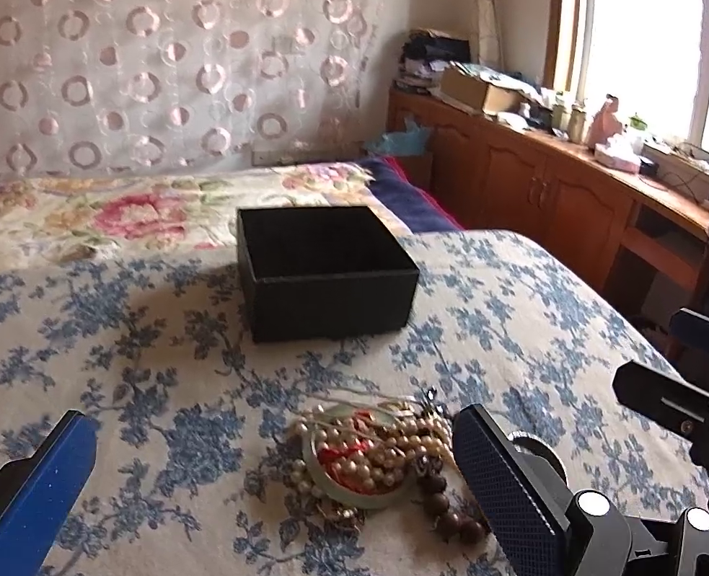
**Question:** Figure out whether the spot at (146, 376) or the spot at (428, 151) is nearer the camera.
**Answer:** spot at (146, 376)

**Question:** Could you estimate how far the spot at (578, 78) is from the camera (centimetres)? Just the number.
**Answer:** 178

**Question:** Kindly provide the distance between the spot at (146, 376) and the spot at (214, 431). Give it in centimetres. Just the number.
**Answer:** 7

**Question:** Please report the distance between the lens and the spot at (536, 540). Give it in centimetres. Just the number.
**Answer:** 7

**Question:** Say whether the spot at (564, 170) is located less than 100 cm from the camera that shot this. Return a boolean.
**Answer:** false

**Question:** What's the range from the camera to the spot at (214, 431) (centimetres)? Just the number.
**Answer:** 25

**Question:** Please tell me the depth of the spot at (9, 117) as seen from the camera. Give it in centimetres. Just the number.
**Answer:** 148

**Question:** Work out how far the spot at (564, 170) is from the spot at (428, 151). Give it in centimetres. Just the number.
**Answer:** 77

